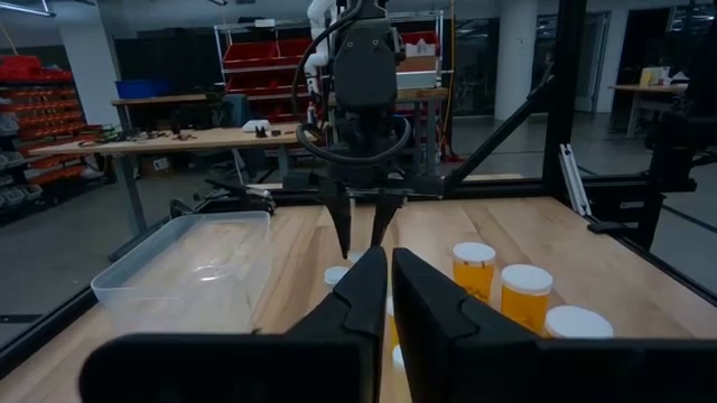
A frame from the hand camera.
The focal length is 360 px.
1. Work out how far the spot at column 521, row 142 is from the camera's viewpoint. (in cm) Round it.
402 cm.
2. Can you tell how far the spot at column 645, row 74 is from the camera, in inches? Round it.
164 in.
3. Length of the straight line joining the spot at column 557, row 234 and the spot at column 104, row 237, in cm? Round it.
334 cm.
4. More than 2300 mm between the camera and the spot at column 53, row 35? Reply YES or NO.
YES.
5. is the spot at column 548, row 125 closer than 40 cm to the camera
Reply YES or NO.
NO.
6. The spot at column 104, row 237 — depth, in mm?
2908 mm.
